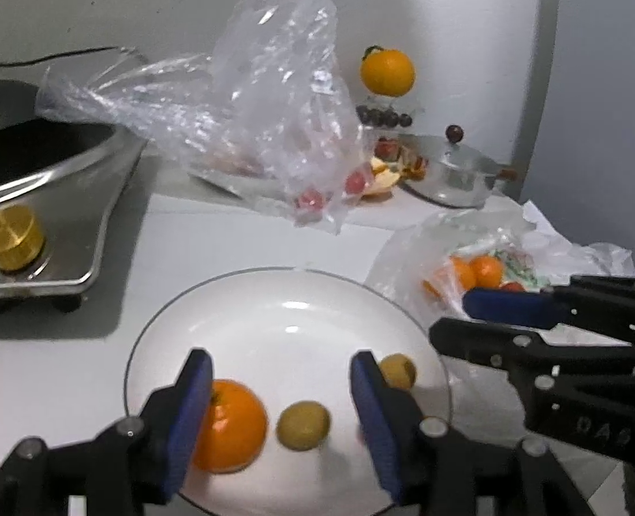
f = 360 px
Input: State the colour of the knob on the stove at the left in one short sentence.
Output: The knob is gold.
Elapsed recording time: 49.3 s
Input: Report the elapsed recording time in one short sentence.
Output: The elapsed recording time is 49.3 s.
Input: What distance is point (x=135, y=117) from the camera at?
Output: 32.5 cm
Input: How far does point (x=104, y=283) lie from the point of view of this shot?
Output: 25.2 cm
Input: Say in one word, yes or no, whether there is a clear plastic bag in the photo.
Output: Yes
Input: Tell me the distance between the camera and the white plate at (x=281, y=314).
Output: 23.8 cm
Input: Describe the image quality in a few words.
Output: Slightly soft and grainy.
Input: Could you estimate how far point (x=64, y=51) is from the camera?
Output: 40.5 cm
